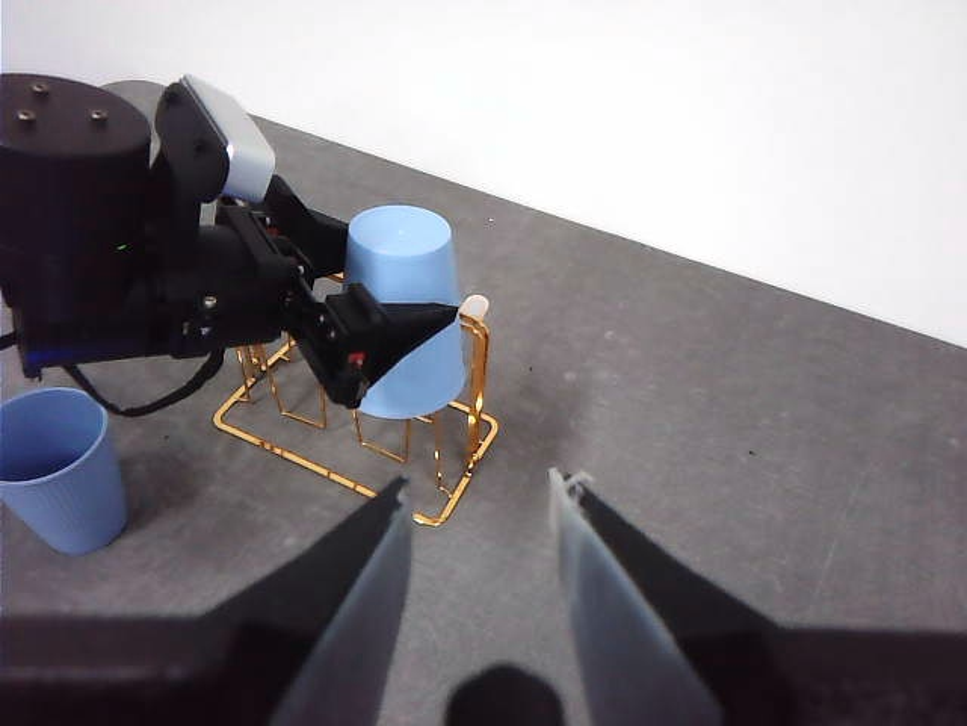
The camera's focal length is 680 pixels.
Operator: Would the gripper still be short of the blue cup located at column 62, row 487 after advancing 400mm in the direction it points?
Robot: no
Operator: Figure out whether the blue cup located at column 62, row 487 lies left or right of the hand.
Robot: Left.
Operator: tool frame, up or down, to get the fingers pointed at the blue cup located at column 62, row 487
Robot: Down.
